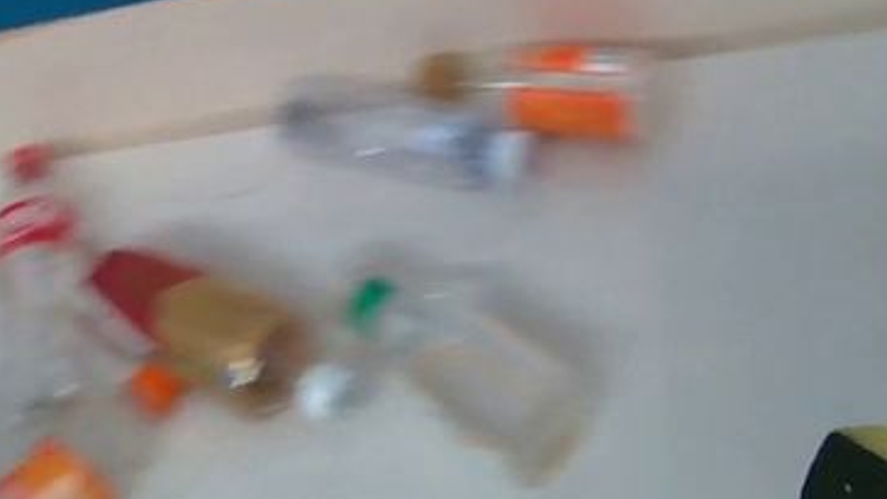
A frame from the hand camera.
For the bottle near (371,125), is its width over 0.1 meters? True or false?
False.

